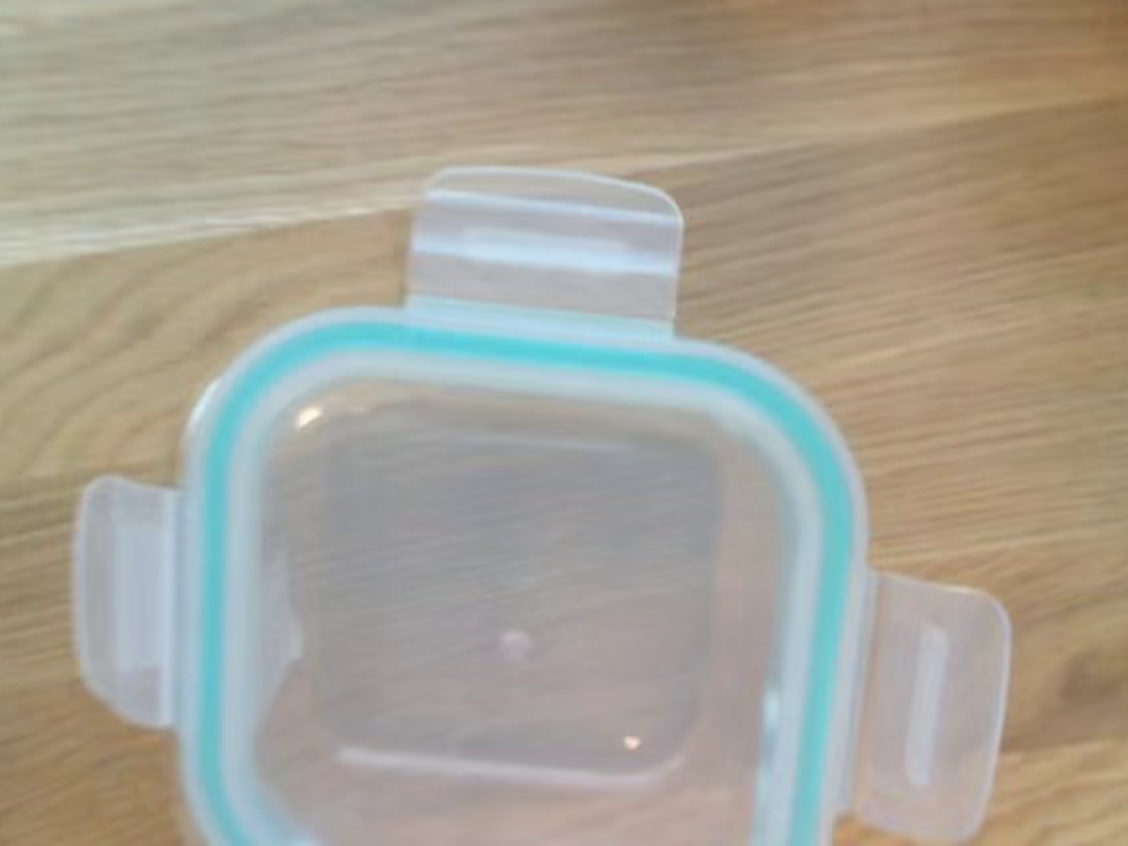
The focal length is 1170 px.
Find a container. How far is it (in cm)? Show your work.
Location: (500, 570)
Opposite edges: (83, 507), (864, 507)
Span in the image = 864 - 83 = 781 px
True span ≈ 18.8 cm
Depth = focal length × true span / span in the image = 1170 × 18.8 / 781 = 28.2 cm
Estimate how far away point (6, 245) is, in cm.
27.8
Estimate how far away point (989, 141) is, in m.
0.269
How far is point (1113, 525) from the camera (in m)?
0.283
